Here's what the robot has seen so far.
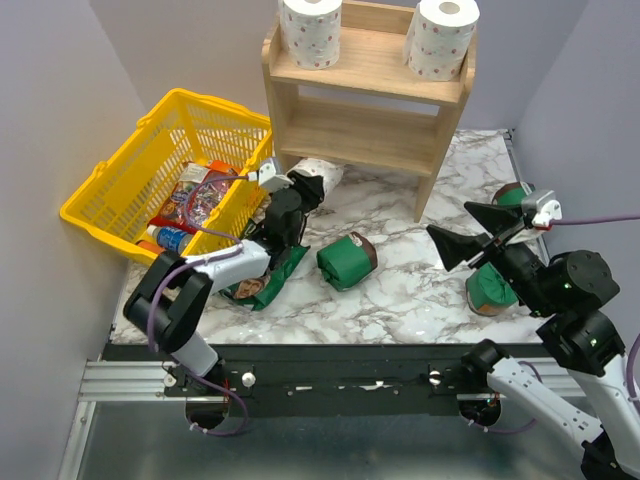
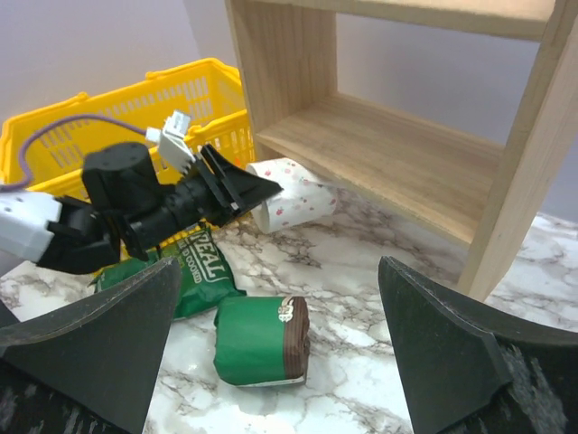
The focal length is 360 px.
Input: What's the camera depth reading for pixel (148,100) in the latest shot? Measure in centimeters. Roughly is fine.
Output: 78 centimeters
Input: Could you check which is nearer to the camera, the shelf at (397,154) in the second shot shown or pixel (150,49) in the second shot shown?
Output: the shelf at (397,154) in the second shot shown
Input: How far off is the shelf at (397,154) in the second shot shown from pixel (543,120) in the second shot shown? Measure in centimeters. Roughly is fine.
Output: 23 centimeters
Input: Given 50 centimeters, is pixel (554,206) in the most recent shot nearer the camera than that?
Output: nope
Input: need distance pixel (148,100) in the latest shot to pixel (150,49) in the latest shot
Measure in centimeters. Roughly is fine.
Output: 17 centimeters
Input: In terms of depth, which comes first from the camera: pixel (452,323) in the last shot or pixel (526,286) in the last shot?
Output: pixel (452,323) in the last shot
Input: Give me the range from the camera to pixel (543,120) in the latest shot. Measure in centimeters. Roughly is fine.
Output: 28 centimeters
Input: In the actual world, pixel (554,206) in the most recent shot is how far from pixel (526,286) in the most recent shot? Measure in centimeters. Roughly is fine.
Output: 20 centimeters
